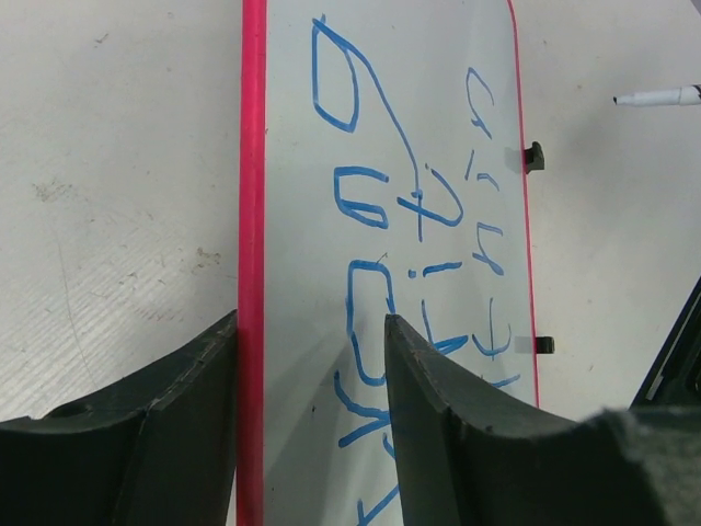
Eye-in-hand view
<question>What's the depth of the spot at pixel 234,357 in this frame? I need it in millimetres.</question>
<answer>123</answer>
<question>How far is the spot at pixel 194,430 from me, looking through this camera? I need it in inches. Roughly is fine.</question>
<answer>3</answer>
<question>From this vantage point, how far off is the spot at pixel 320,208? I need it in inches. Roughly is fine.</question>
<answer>6</answer>
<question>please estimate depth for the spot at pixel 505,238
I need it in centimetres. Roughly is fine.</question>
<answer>32</answer>
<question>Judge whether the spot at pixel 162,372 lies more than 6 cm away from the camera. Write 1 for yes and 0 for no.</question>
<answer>1</answer>
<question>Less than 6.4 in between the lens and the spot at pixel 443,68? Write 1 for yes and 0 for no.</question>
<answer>0</answer>
